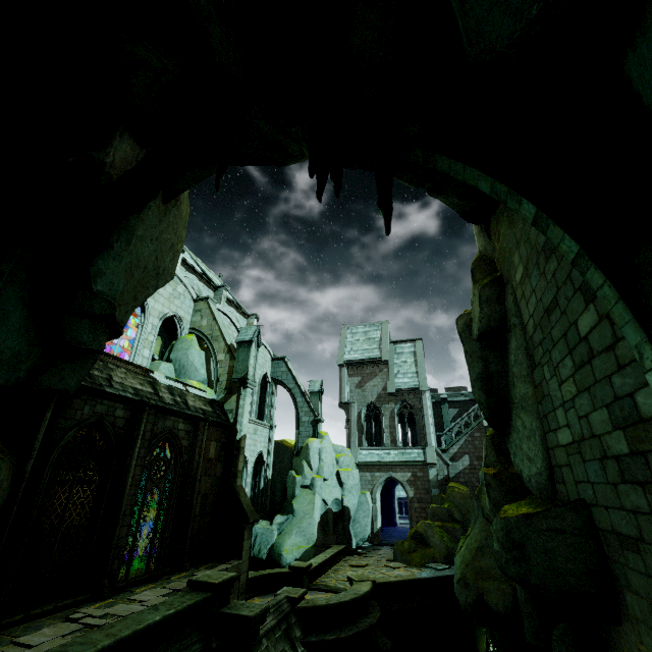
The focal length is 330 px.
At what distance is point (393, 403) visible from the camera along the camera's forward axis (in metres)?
31.7

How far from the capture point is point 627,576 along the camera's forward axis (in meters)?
6.08

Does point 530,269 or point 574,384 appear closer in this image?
point 574,384

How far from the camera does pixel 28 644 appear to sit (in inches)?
271

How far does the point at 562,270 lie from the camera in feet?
23.4

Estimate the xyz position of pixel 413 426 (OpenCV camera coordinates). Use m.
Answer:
(10.73, 12.36, 40.16)

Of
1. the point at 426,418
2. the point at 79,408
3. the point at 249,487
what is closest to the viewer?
the point at 79,408

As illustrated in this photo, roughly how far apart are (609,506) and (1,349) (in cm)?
1200

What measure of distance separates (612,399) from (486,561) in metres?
11.4

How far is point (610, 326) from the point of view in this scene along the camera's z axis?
5.60 m

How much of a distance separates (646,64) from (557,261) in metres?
6.36

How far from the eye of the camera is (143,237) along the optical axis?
8531 mm

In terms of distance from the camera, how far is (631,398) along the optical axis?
529 centimetres

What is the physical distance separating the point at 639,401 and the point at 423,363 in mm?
28725

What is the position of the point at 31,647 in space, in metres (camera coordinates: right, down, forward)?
(-6.18, 6.73, 6.83)

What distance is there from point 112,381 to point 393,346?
29.0 m

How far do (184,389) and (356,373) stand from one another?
21169 millimetres

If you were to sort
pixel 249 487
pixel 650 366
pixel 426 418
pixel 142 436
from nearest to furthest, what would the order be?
pixel 650 366, pixel 142 436, pixel 249 487, pixel 426 418

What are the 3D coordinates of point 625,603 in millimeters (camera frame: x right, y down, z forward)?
(5758, 5346, 6277)

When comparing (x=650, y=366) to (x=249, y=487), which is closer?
(x=650, y=366)

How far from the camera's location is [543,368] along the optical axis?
9070 mm

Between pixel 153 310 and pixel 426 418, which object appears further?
pixel 426 418

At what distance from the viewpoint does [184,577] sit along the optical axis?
1188 cm
